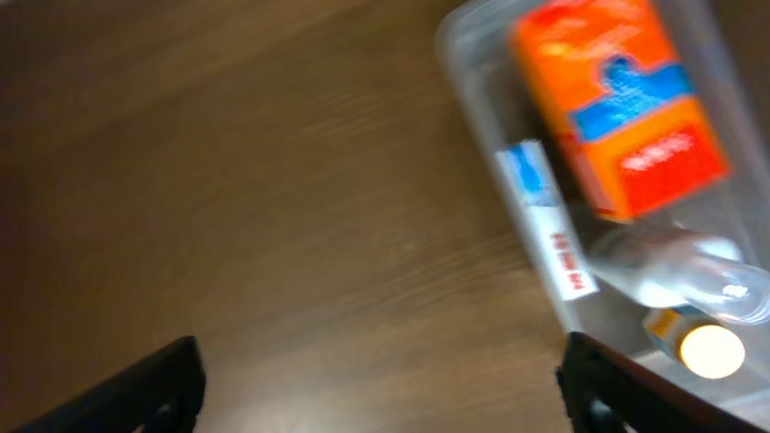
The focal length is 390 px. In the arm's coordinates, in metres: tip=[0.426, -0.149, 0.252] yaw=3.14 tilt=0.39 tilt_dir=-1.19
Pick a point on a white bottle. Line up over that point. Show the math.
White bottle: at (675, 266)
Going straight down, the gripper lands at: (431, 228)
Offset right in the image: about 0.146 m
Offset up in the image: about -0.006 m
Image right, in the arm's axes = (cos(yaw), sin(yaw)) = (cos(3.14), sin(3.14)) = (-1.000, 0.002)
Image up, in the arm's axes = (-sin(yaw), cos(yaw)) = (-0.002, -1.000)
Move = offset right * image right + offset up * image up = 0.146 * (-1.000, 0.002) + (-0.006) * (-0.002, -1.000) = (-0.146, 0.006) m
Goal = tip + move = (0.426, -0.149) + (-0.146, 0.006) = (0.280, -0.143) m
Length of the move = sqrt((-0.146)^2 + 0.006^2) = 0.146 m
Lined up before the move (within 0.02 m)? 0.146 >= 0.02, so no
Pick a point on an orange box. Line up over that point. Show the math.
Orange box: at (608, 79)
Going straight down, the gripper lands at: (431, 228)
Offset right in the image: about 0.110 m
Offset up in the image: about 0.104 m
Image right, in the arm's axes = (cos(yaw), sin(yaw)) = (cos(3.14), sin(3.14)) = (-1.000, 0.002)
Image up, in the arm's axes = (-sin(yaw), cos(yaw)) = (-0.002, -1.000)
Move = offset right * image right + offset up * image up = 0.110 * (-1.000, 0.002) + 0.104 * (-0.002, -1.000) = (-0.110, -0.104) m
Goal = tip + move = (0.426, -0.149) + (-0.110, -0.104) = (0.316, -0.253) m
Length of the move = sqrt((-0.110)^2 + (-0.104)^2) = 0.151 m
Lined up before the move (within 0.02 m)? 0.151 >= 0.02, so no
